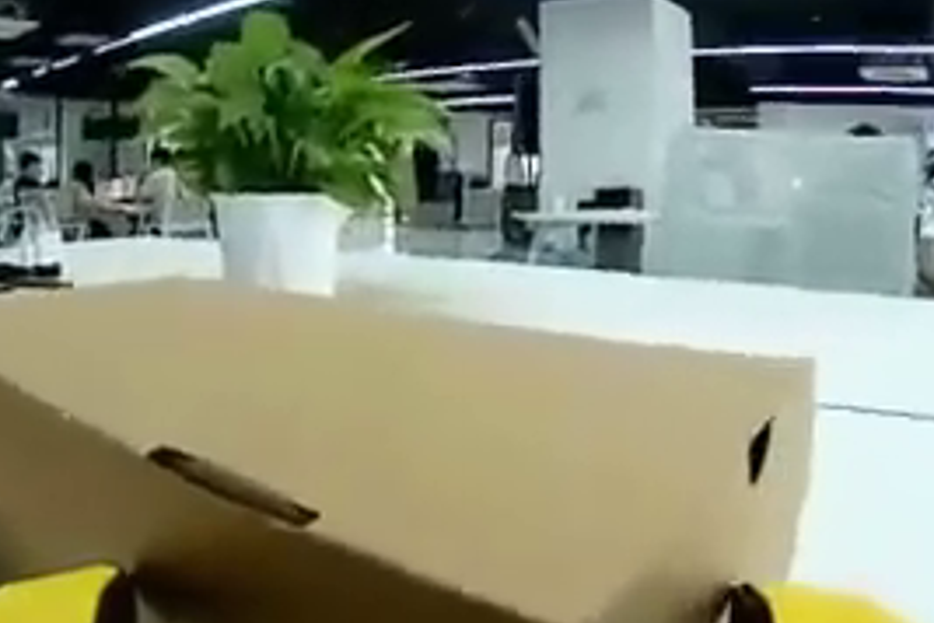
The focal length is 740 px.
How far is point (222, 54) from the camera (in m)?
0.789
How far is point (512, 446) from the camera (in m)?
0.126
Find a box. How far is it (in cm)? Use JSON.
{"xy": [432, 551], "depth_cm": 8.7}
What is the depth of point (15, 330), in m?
0.212
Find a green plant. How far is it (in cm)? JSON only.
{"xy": [274, 113], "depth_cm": 78.4}
